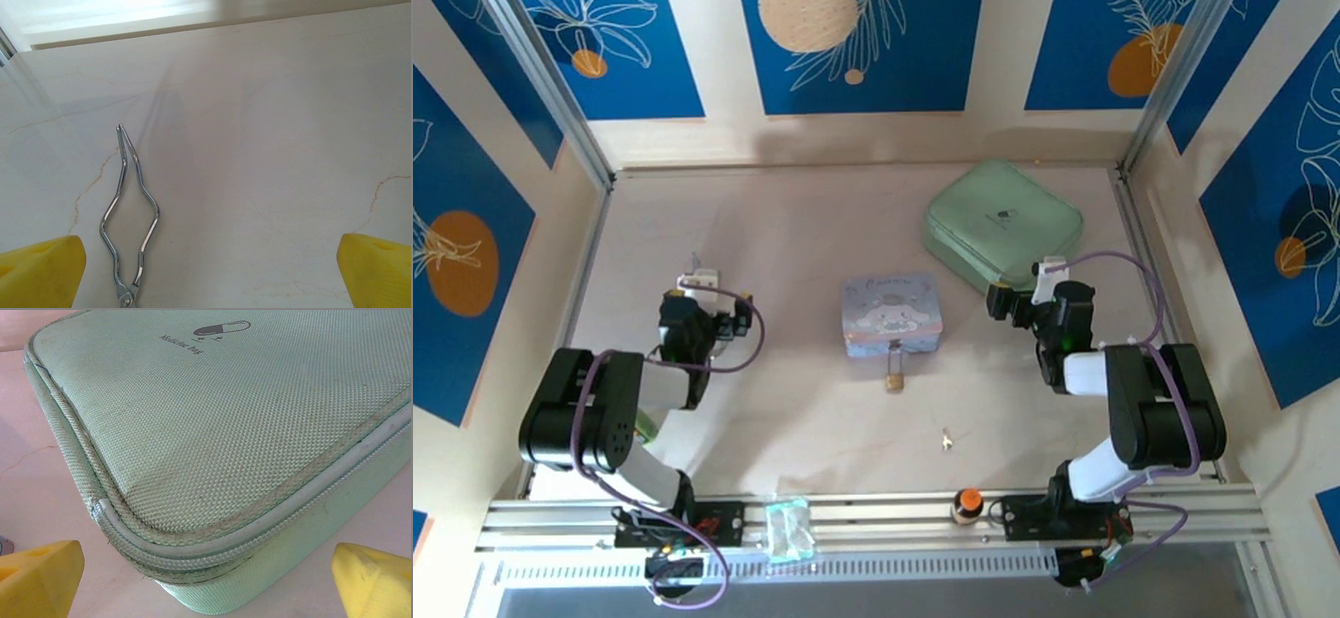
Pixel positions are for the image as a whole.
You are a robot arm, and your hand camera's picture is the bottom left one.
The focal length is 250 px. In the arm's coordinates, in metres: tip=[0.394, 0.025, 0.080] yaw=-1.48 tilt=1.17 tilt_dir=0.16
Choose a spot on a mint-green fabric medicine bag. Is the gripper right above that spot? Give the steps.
Mint-green fabric medicine bag: at (218, 419)
Where the gripper would land: (207, 554)
Error right in the picture ≈ 0.008 m
Error up in the picture ≈ 0.050 m
Picture right, in the arm's axes = (cos(yaw), sin(yaw)) = (cos(-1.48), sin(-1.48)) = (0.091, -0.996)
Picture up, in the arm's axes = (-sin(yaw), cos(yaw)) = (0.996, 0.091)
Move = error right × picture right + error up × picture up = 0.008 × (0.091, -0.996) + 0.050 × (0.996, 0.091) = (0.051, -0.003) m
Target = tip + move = (0.394, 0.025) + (0.051, -0.003) = (0.445, 0.022) m
Length of the move = √(0.051² + (-0.003)²) = 0.051 m
Lined up (within 0.02 m)? 0.051 ≥ 0.02, so no
